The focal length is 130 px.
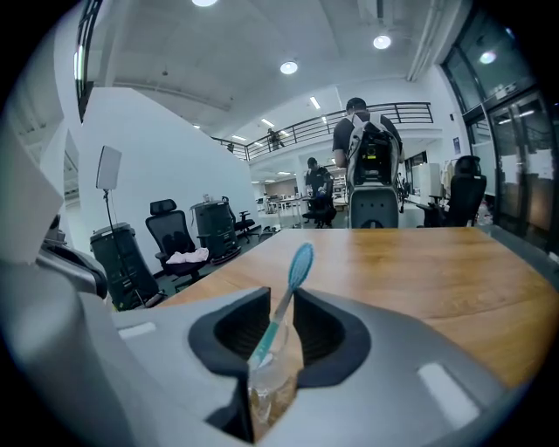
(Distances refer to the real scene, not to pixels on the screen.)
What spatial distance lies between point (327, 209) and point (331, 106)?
651.2cm

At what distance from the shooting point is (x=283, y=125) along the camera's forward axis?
6634 millimetres

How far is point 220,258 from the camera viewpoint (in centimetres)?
207.4

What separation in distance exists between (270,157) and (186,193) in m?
4.057

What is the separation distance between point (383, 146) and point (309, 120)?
5096 mm

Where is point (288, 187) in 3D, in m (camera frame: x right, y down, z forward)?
(0.472, -2.036, 7.303)

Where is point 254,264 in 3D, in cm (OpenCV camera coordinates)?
(-8.8, 14.0, 43.3)

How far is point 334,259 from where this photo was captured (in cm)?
37.7

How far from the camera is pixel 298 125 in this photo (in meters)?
4.614

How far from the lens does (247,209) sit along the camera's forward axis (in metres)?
3.663

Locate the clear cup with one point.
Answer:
[272, 388]

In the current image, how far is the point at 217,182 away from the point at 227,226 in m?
1.252

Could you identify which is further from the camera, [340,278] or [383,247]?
[383,247]

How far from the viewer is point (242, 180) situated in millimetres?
3573

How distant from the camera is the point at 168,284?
1.436 meters

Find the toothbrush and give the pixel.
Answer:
(286, 301)

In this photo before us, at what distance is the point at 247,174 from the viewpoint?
380.6cm

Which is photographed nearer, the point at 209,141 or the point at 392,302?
the point at 392,302

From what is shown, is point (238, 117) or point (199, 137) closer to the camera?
point (199, 137)
